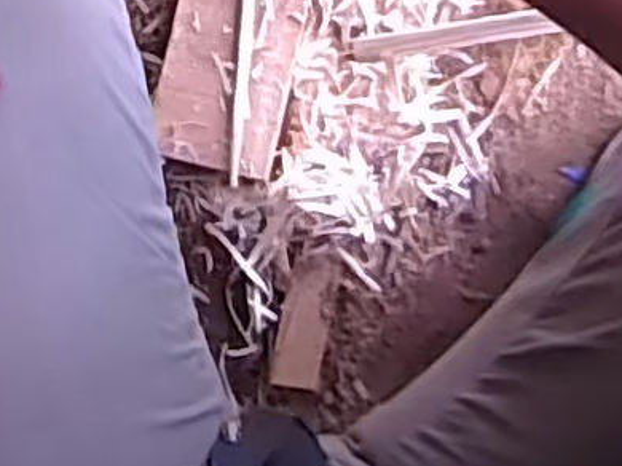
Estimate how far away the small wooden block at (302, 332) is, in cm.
81.3
